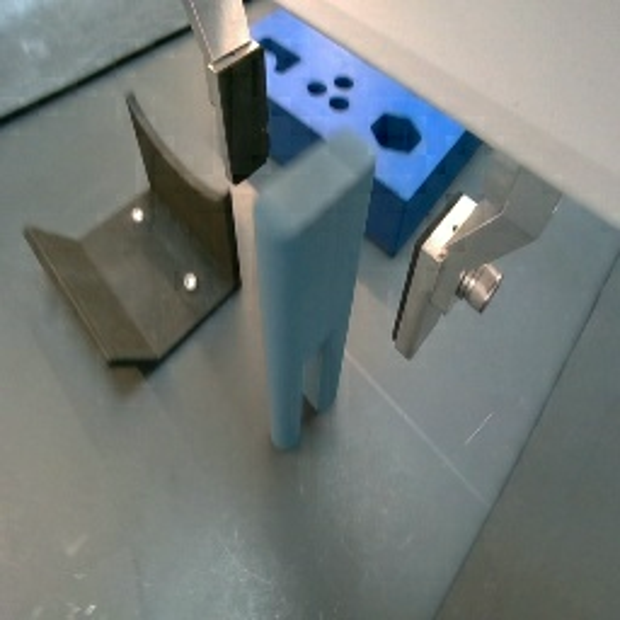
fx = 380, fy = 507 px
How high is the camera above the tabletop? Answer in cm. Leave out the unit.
24.0
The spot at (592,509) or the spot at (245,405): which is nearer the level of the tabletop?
spot at (245,405)
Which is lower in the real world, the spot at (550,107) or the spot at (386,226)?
spot at (386,226)
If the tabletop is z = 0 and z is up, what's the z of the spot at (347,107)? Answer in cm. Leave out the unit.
4.5
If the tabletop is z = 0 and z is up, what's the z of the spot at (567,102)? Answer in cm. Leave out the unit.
20.6
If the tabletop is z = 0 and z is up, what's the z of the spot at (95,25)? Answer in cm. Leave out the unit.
3.0
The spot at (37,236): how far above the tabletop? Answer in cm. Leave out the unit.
3.4
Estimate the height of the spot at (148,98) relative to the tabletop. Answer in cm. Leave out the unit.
0.0
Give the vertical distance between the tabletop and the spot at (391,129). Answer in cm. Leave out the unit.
3.9
